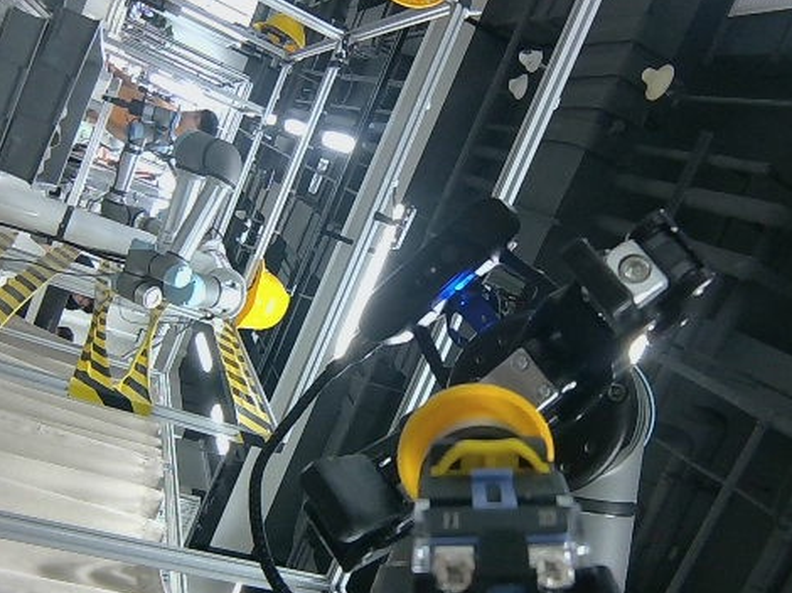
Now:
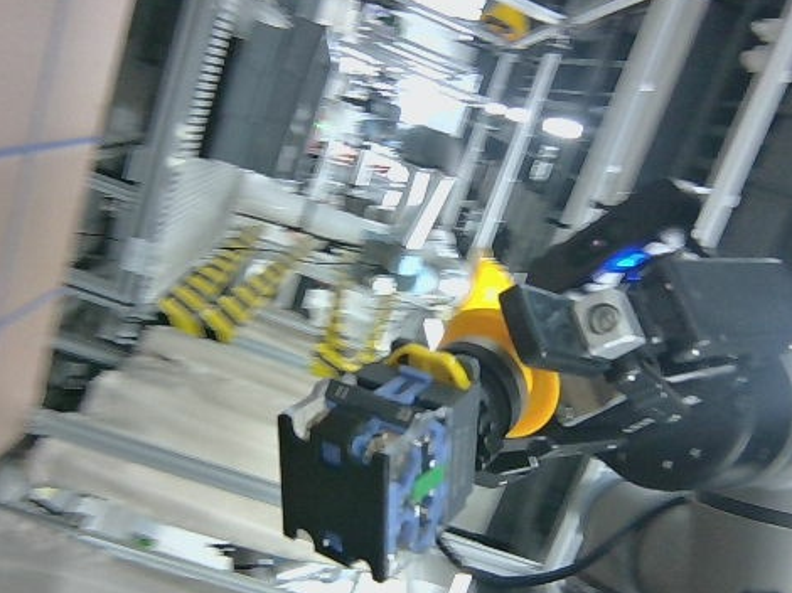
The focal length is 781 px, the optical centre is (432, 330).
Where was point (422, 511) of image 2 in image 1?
moved
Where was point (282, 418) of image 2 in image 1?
moved
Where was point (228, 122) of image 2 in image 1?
out of view
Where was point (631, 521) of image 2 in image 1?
hidden
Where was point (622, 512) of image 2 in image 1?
hidden
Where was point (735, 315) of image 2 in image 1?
moved
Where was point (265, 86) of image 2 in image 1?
[20, 79]
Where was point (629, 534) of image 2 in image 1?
hidden
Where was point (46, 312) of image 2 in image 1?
out of view
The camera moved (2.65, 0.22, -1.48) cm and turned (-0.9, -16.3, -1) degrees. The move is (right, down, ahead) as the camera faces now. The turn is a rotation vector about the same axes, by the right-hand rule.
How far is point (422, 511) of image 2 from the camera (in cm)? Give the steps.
Same point in image 1: it moved, so can't triangulate
Estimated depth ≈ 26.4 cm
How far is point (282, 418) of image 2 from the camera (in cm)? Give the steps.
Same point in image 1: it moved, so can't triangulate
Estimated depth ≈ 26.3 cm
